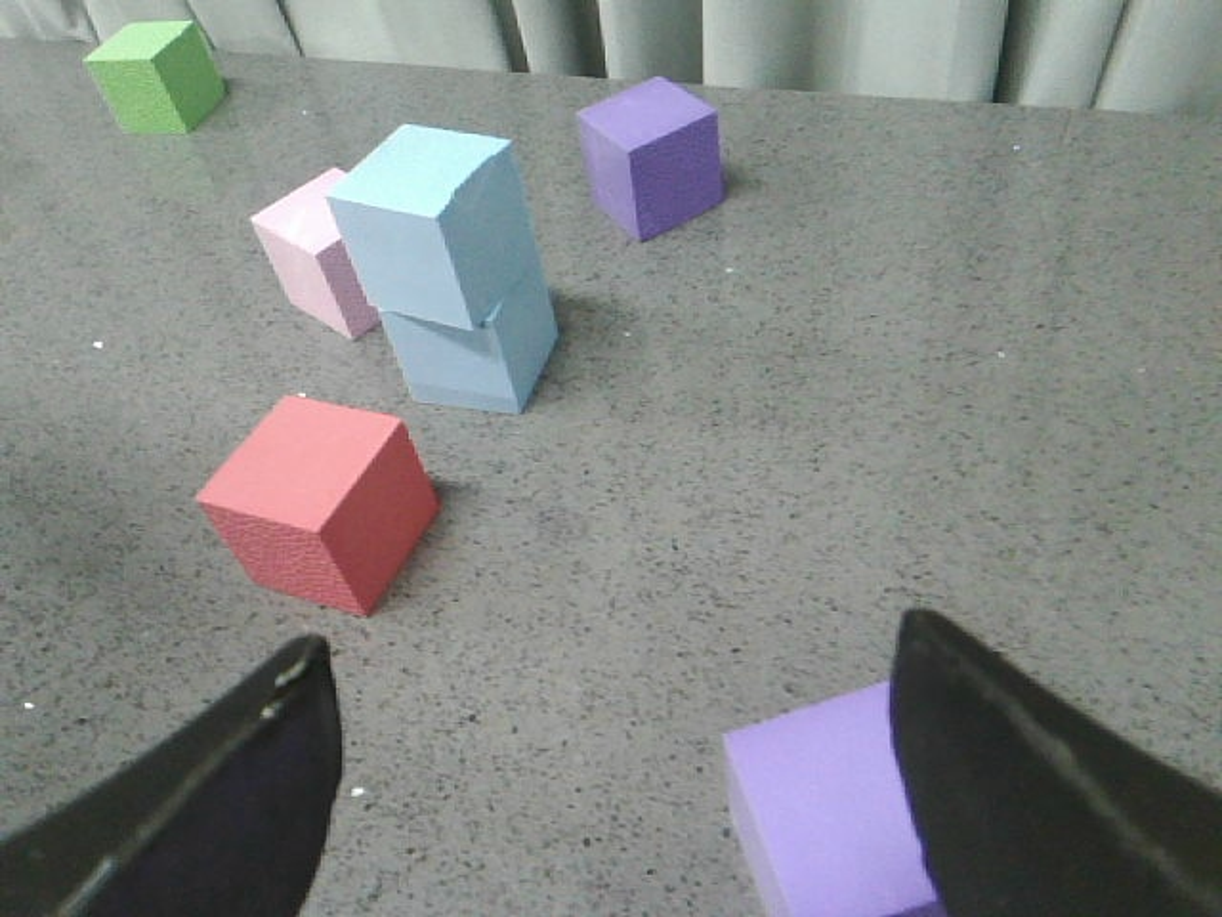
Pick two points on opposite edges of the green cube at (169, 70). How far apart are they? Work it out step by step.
True size ~ 8.4 cm
Edges: (110, 105), (206, 50)
Size in pixels = sqrt((206 - 110)**2 + (105 - 50)**2) = 111 px
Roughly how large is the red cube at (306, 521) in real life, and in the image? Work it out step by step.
True size ~ 9.0 cm
Edges: (263, 583), (381, 415)
Size in pixels = sqrt((381 - 263)**2 + (583 - 415)**2) = 205 px
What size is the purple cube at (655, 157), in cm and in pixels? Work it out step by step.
True size ~ 8.2 cm
Edges: (625, 90), (684, 220)
Size in pixels = sqrt((684 - 625)**2 + (220 - 90)**2) = 143 px
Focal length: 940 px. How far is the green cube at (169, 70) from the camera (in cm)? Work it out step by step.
Distance = focal length * true size / size in pixels = 940 * 8.4 / 111 = 71.1 cm
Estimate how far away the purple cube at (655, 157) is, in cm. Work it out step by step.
Distance = focal length * true size / size in pixels = 940 * 8.2 / 143 = 53.9 cm
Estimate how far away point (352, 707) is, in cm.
36.8
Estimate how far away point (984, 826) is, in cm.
9.2
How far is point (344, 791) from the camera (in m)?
0.345
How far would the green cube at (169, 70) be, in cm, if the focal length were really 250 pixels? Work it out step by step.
Distance = focal length * true size / size in pixels = 250 * 8.4 / 111 = 18.9 cm
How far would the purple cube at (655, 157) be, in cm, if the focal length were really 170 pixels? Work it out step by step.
Distance = focal length * true size / size in pixels = 170 * 8.2 / 143 = 9.7 cm
